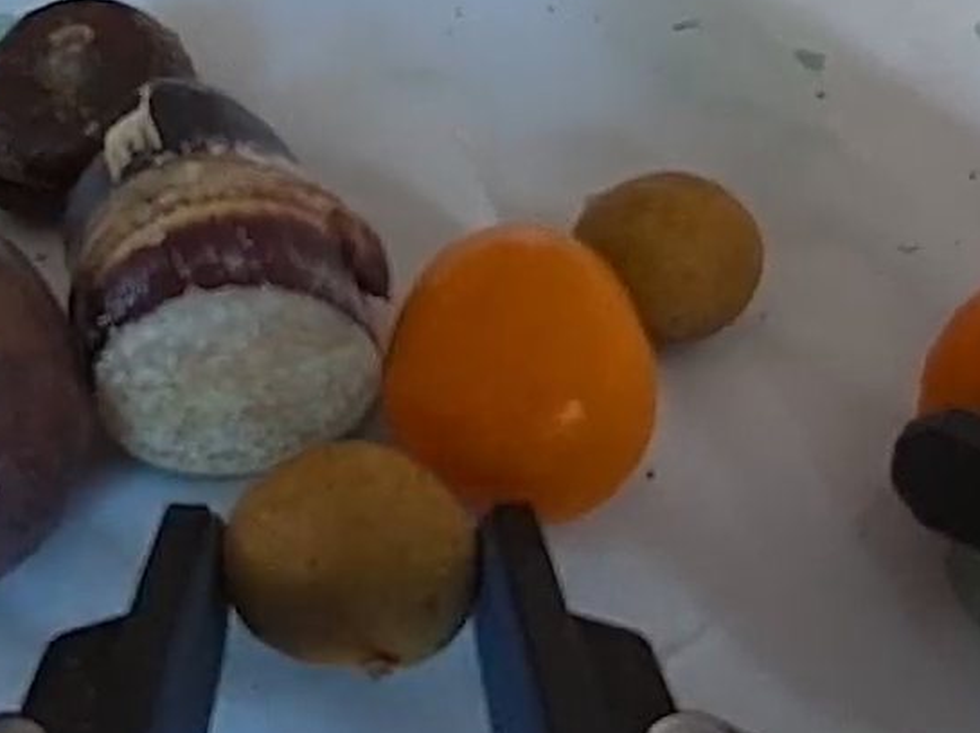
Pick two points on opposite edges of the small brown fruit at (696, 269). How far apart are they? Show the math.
Physical size ≈ 2.6 cm
Opposite edges: (630, 180), (734, 320)
Size in the image = √((734 - 630)² + (320 - 180)²) = 174 px
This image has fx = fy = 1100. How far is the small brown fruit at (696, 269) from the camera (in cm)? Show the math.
Depth = focal length · physical size / size in the image = 1100 · 2.6 / 174 = 16.4 cm
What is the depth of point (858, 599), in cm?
13.5
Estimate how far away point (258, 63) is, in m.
0.210
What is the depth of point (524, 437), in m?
0.128
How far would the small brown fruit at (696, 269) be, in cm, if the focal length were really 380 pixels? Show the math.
Depth = focal length · physical size / size in the image = 380 · 2.6 / 174 = 5.7 cm
